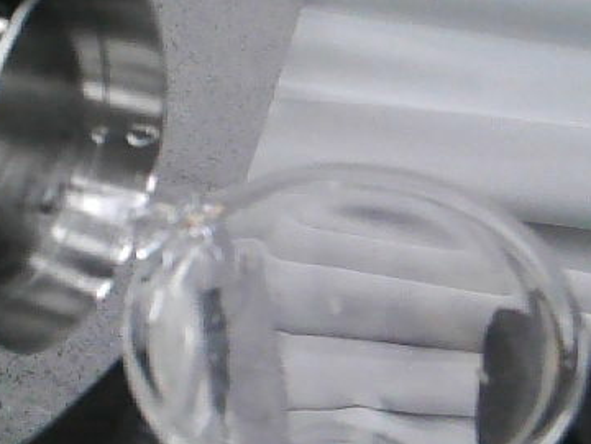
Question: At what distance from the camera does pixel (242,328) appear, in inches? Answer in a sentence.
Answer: That's 4.2 inches.

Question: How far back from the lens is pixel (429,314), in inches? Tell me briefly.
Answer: Estimated at 4.4 inches.

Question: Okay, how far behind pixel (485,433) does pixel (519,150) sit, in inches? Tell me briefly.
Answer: Around 19.8 inches, I think.

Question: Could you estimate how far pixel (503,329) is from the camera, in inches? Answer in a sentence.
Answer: The depth is 4.2 inches.

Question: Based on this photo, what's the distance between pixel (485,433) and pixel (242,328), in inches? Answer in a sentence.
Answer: The distance is about 1.5 inches.

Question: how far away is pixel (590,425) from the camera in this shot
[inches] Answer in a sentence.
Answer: The camera is 3.3 inches from pixel (590,425).

